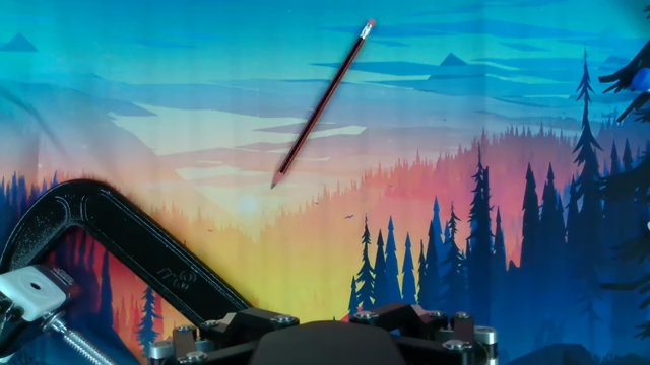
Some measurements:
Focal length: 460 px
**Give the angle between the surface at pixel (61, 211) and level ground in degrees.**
About 7°

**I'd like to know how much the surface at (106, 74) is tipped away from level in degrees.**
About 0°

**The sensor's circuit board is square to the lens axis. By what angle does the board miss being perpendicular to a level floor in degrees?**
About 89°

